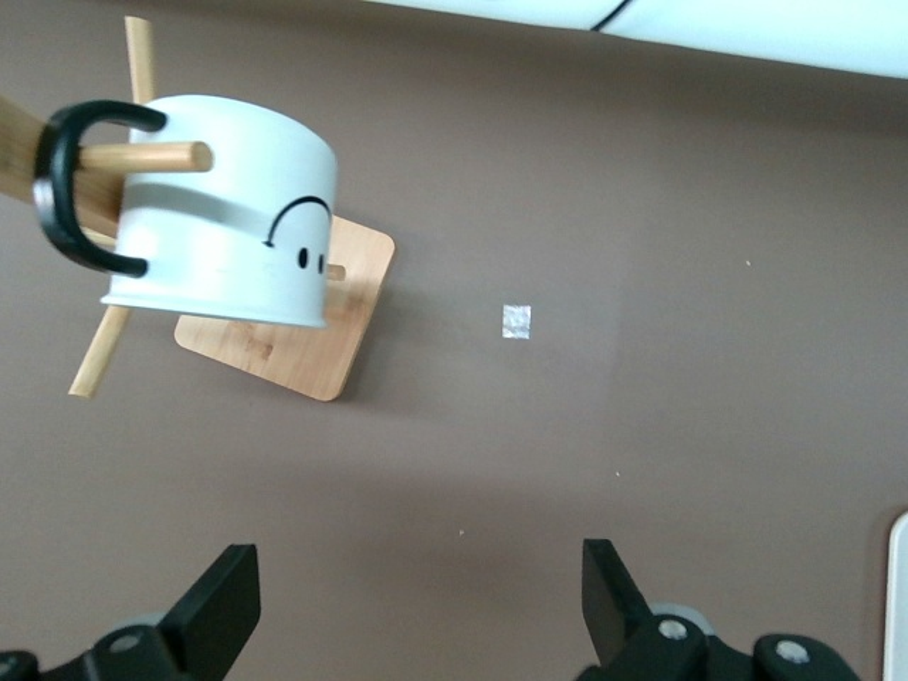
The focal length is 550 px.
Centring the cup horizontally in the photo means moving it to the right.
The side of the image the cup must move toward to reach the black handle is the left.
